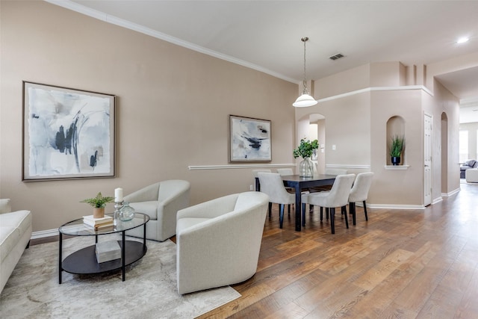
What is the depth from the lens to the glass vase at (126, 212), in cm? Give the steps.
Edge pixels: (124, 201), (124, 221)
Real size parallel to the image plane: about 19.2 cm
Size in pixels = 221 - 201 = 20 px
Focal length: about 230 px
Depth = focal length * real size / size in pixels = 230 * 19.2 / 20 = 220.8 cm
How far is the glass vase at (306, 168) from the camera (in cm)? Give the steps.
Edge pixels: (306, 157), (306, 177)
Real size parallel to the image plane: about 34.2 cm
Size in pixels = 177 - 157 = 20 px
Depth = focal length * real size / size in pixels = 230 * 34.2 / 20 = 393.3 cm
